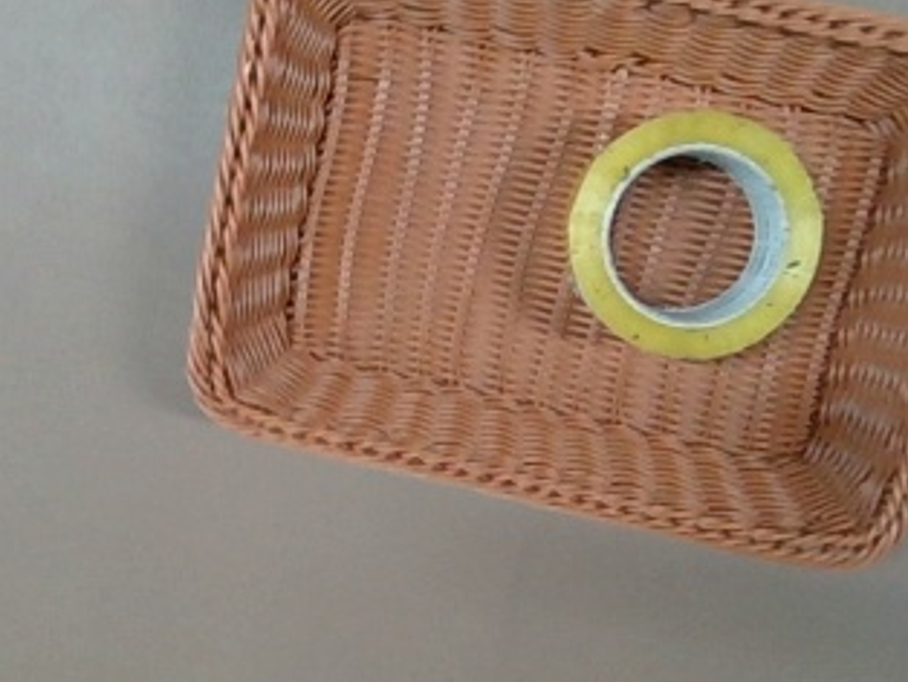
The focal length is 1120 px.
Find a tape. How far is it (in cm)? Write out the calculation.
Pixel: (712, 330)
Opposite edges: (571, 234), (819, 234)
Size in pixels = 819 - 571 = 248 px
Real size ≈ 11.1 cm
Distance = focal length * real size / size in pixels = 1120 * 11.1 / 248 = 50.1 cm
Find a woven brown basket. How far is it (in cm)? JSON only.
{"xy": [440, 70], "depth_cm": 55.5}
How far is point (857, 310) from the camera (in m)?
0.55
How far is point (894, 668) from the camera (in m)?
0.59
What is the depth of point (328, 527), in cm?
59.6
